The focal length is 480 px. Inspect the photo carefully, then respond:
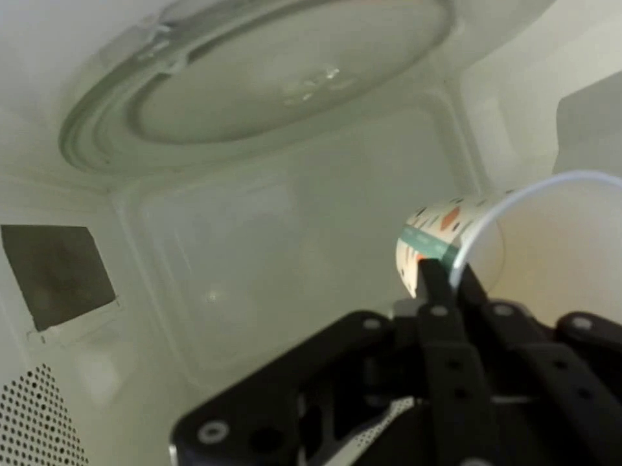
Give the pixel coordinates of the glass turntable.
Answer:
[286, 78]

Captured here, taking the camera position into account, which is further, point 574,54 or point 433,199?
point 433,199

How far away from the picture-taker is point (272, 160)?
44.6 cm

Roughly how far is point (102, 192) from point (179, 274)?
0.316 feet

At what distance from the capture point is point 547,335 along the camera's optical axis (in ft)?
0.37

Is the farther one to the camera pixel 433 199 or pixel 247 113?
pixel 433 199

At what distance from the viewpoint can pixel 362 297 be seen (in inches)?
17.92

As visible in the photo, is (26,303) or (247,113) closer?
(26,303)

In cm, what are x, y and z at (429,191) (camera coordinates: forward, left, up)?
(46.3, -11.8, 4.1)

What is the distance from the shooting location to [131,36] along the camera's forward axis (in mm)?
173

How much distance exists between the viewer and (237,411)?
0.295 ft

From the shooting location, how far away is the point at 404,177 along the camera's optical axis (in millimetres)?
459

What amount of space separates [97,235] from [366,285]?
234 millimetres

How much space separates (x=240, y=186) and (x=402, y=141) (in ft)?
0.53

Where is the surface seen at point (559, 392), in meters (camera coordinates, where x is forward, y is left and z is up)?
(0.084, -0.046, -0.030)

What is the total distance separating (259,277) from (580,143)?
0.948 feet

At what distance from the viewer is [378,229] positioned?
0.46 metres

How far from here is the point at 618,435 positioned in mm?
71
